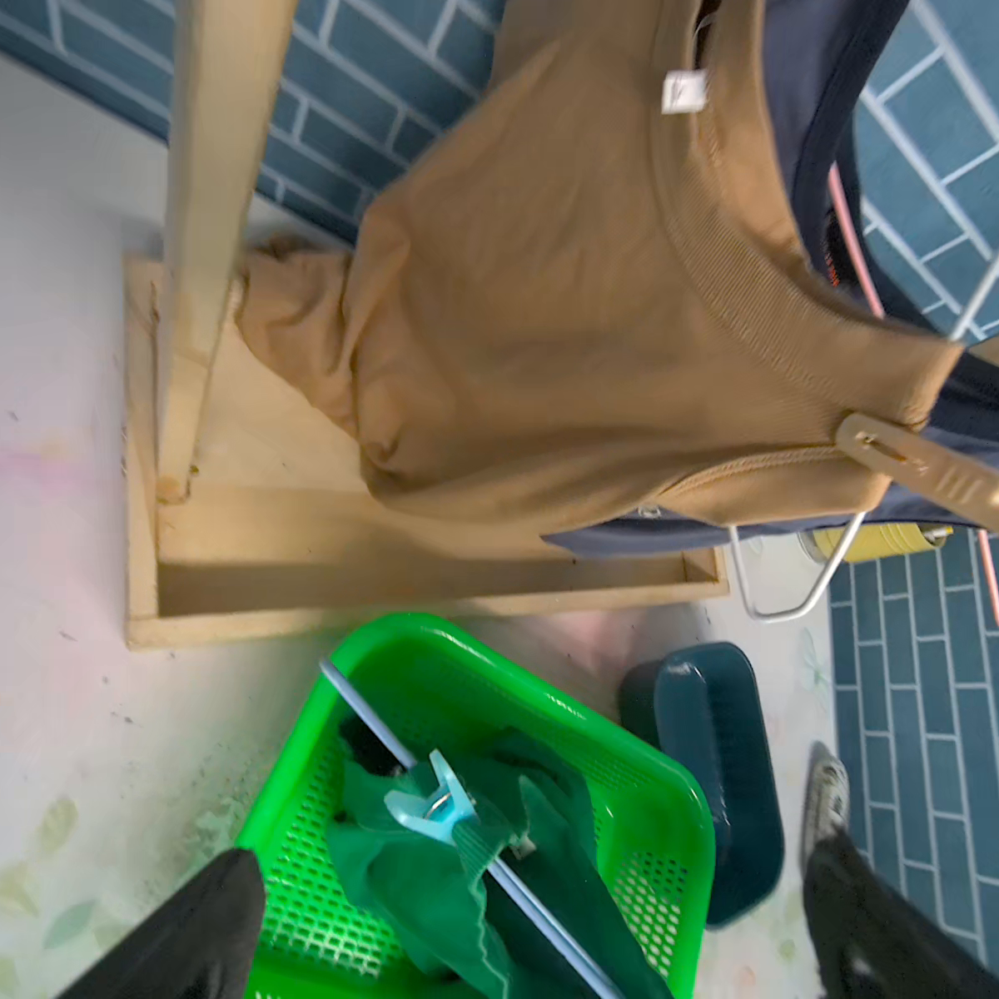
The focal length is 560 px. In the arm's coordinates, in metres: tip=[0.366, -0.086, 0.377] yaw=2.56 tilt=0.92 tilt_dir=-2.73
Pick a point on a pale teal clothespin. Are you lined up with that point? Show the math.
Pale teal clothespin: at (436, 801)
Going straight down, the gripper lands at: (219, 735)
Offset right in the picture ≈ 0.083 m
Offset up in the picture ≈ -0.027 m
Picture right, in the arm's axes = (cos(yaw), sin(yaw)) = (cos(2.56), sin(2.56)) = (-0.836, 0.549)
Picture up, in the arm's axes = (-sin(yaw), cos(yaw)) = (-0.549, -0.836)
Move = offset right * picture right + offset up * picture up = 0.083 * (-0.836, 0.549) + (-0.027) * (-0.549, -0.836) = (-0.055, 0.068) m
Target = tip + move = (0.366, -0.086) + (-0.055, 0.068) = (0.311, -0.018) m
Length of the move = sqrt((-0.055)^2 + 0.068^2) = 0.087 m
Lined up (within 0.02 m)? 0.087 >= 0.02, so no
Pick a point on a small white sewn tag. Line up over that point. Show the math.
Small white sewn tag: at (683, 91)
Going straight down, the gripper lands at: (219, 735)
Offset right in the picture ≈ 0.093 m
Offset up in the picture ≈ 0.244 m
Picture right, in the arm's axes = (cos(yaw), sin(yaw)) = (cos(2.56), sin(2.56)) = (-0.836, 0.549)
Picture up, in the arm's axes = (-sin(yaw), cos(yaw)) = (-0.549, -0.836)
Move = offset right * picture right + offset up * picture up = 0.093 * (-0.836, 0.549) + 0.244 * (-0.549, -0.836) = (-0.212, -0.153) m
Target = tip + move = (0.366, -0.086) + (-0.212, -0.153) = (0.154, -0.239) m
Length of the move = sqrt((-0.212)^2 + (-0.153)^2) = 0.261 m
Lined up already (within 0.02 m)? 0.261 >= 0.02, so no
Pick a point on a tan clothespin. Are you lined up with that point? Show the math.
Tan clothespin: at (958, 481)
Going straight down, the gripper lands at: (219, 735)
Offset right in the picture ≈ 0.144 m
Offset up in the picture ≈ 0.083 m
Picture right, in the arm's axes = (cos(yaw), sin(yaw)) = (cos(2.56), sin(2.56)) = (-0.836, 0.549)
Picture up, in the arm's axes = (-sin(yaw), cos(yaw)) = (-0.549, -0.836)
Move = offset right * picture right + offset up * picture up = 0.144 * (-0.836, 0.549) + 0.083 * (-0.549, -0.836) = (-0.166, 0.010) m
Target = tip + move = (0.366, -0.086) + (-0.166, 0.010) = (0.200, -0.076) m
Length of the move = sqrt((-0.166)^2 + 0.010^2) = 0.166 m
Lined up (within 0.02 m)? 0.166 >= 0.02, so no
